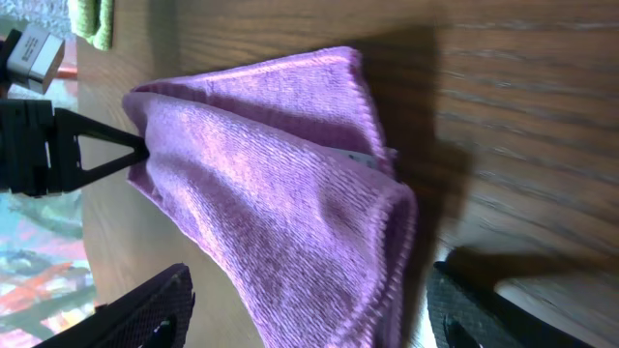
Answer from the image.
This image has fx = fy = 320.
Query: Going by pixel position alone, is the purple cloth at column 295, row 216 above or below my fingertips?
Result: above
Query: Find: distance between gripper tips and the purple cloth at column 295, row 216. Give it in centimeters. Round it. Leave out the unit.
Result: 4
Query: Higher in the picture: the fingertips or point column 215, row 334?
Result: the fingertips
